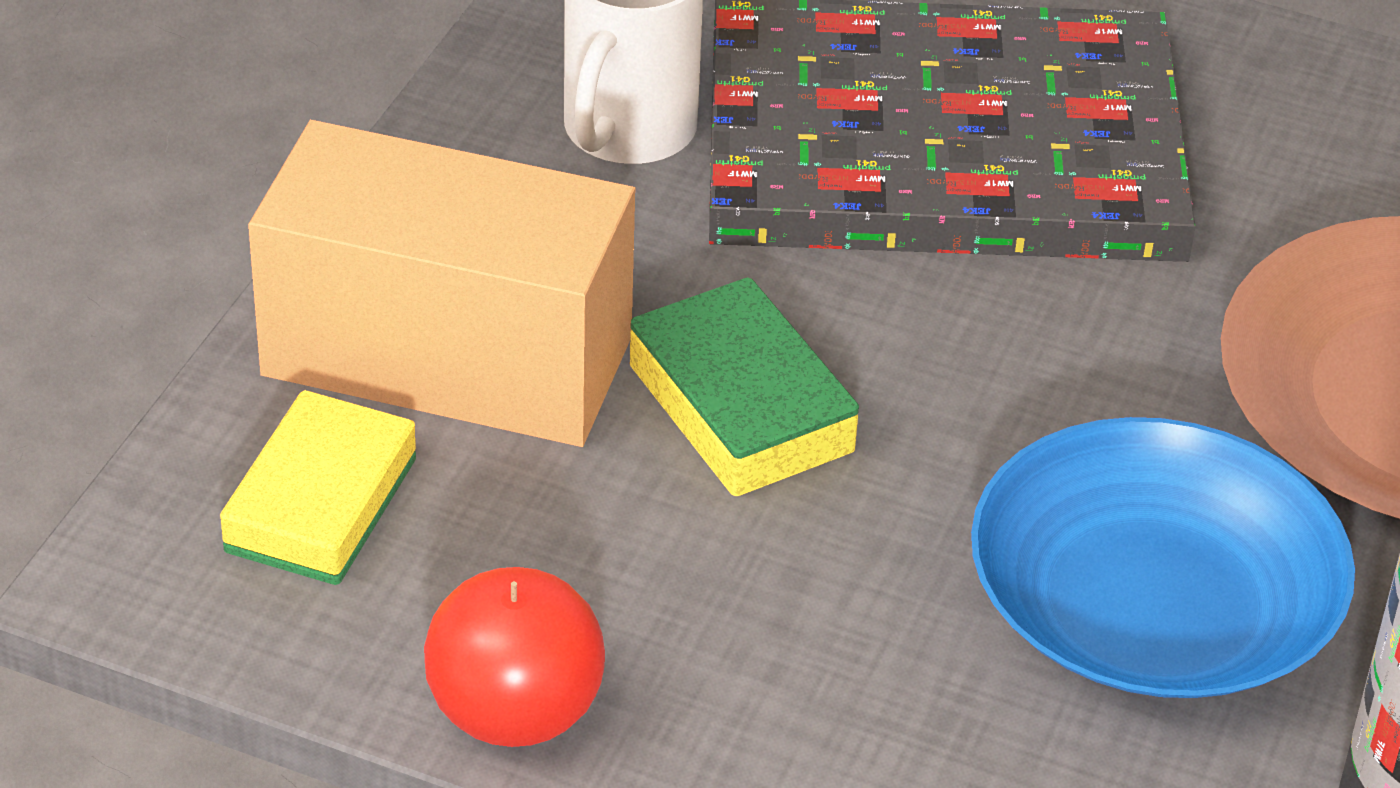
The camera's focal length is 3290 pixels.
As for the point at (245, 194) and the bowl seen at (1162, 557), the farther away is the point at (245, 194).
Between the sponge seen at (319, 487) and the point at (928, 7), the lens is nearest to the sponge seen at (319, 487).
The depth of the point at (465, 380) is 1.58 m.
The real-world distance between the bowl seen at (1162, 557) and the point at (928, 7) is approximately 0.40 m.
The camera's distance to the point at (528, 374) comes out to 1.56 m.
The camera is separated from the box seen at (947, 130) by 1.73 m.
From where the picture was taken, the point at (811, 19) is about 1.80 m away.
